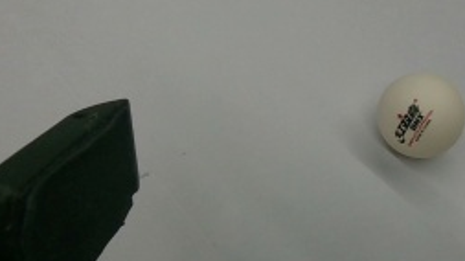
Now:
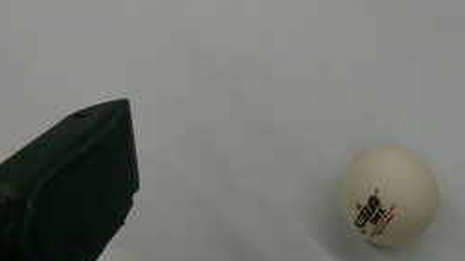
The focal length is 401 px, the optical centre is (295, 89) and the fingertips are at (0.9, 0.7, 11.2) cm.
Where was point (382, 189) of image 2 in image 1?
[420, 99]
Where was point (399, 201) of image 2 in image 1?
[435, 109]
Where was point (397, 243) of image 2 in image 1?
[430, 154]
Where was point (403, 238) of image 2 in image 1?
[435, 149]
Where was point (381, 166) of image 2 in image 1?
[418, 82]
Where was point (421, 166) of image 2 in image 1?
[453, 90]
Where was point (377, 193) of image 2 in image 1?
[416, 103]
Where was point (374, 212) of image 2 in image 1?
[413, 118]
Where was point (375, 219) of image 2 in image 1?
[415, 125]
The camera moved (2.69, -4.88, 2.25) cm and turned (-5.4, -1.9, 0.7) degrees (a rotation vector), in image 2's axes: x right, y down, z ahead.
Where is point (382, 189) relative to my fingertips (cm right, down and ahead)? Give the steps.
Match in image 1: (420, 99)
Lens distortion: small
With the camera's turn undone = (420, 99) rotated by (5.4, 1.9, -0.7) degrees = (435, 59)
Disparity in y = 59 - 189 = -130 px
Pixels from centre = 59 - 89 = -30 px
Depth = (focal length * move down - pixels from centre * move ahead) / disparity = (401 * (-4.88) - (-30) * 2.25) / (-130) = (-1956.88 - (-67.5)) / (-130) = -1889.38 / (-130) = 14.5 cm
Right of the camera = (x - centre x) * depth / focal length = (382 - 295) * 14.5 / 401 = 3.1 cm
Down from the camera = (y - centre y) * depth / focal length = (189 - 89) * 14.5 / 401 = 3.6 cm
Offset = (right, down, depth) - fingertips = (3.1, 3.6, 14.5) - (0.9, 0.7, 11.2) = (2.2, 2.9, 3.3) cm
Would closing now pinch that exact spot? no
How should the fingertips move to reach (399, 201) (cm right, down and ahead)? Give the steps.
Match in image 1: (435, 109)
Lens distortion: small
With the camera's turn undone = (435, 109) rotated by (5.4, 1.9, -0.7) degrees = (450, 69)
Disparity in y = 69 - 201 = -132 px
Pixels from centre = 69 - 89 = -20 px
Depth = (focal length * move down - pixels from centre * move ahead) / disparity = (401 * (-4.88) - (-20) * 2.25) / (-132) = (-1956.88 - (-45)) / (-132) = -1911.88 / (-132) = 14.5 cm
Right of the camera = (x - centre x) * depth / focal length = (399 - 295) * 14.5 / 401 = 3.8 cm
Down from the camera = (y - centre y) * depth / focal length = (201 - 89) * 14.5 / 401 = 4.0 cm
Offset = (right, down, depth) - fingertips = (3.8, 4.0, 14.5) - (0.9, 0.7, 11.2) = (2.9, 3.3, 3.3) cm
Would closing now pinch that exact spot? no
